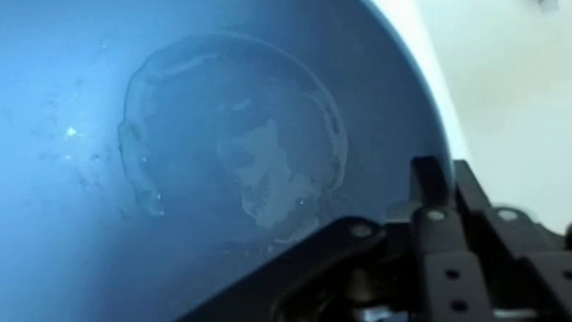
[request] From this vantage point, how far off is the blue bowl located at column 190, row 2, in inches?
[reply] 7 inches.
[request] Find the depth of point column 436, row 185. In inches, please.
[reply] 6 inches.
[request] depth check: point column 9, row 67 vs point column 544, row 20, which is farther
[reply] Point column 544, row 20.
[request] Need depth of point column 349, row 112 from the camera. In inches, please.
[reply] 8 inches.
[request] Tell me the distance from the viewpoint to point column 427, row 134. In inches, please.
[reply] 7 inches.
[request] From the camera's point of view, is point column 504, row 60 more than 9.9 inches away? Reply YES or NO.
[reply] YES.
[request] What depth does the camera see point column 490, row 42 at, in inches?
[reply] 22 inches.
